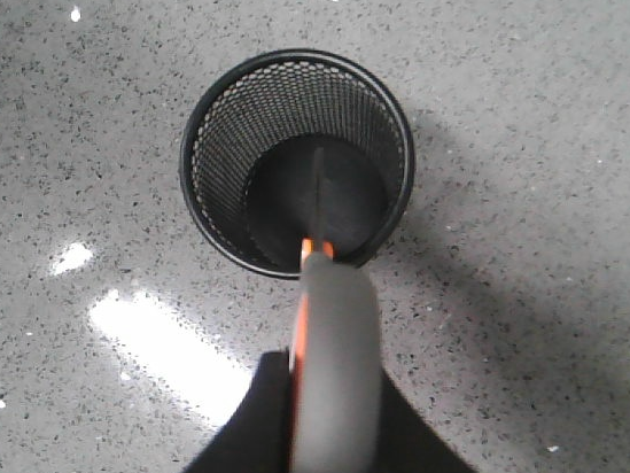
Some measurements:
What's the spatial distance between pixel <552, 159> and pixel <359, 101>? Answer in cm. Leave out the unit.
12.6
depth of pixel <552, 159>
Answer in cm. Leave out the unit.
30.5
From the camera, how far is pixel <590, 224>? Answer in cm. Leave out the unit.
29.8
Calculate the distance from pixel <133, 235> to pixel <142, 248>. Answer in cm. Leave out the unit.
0.9
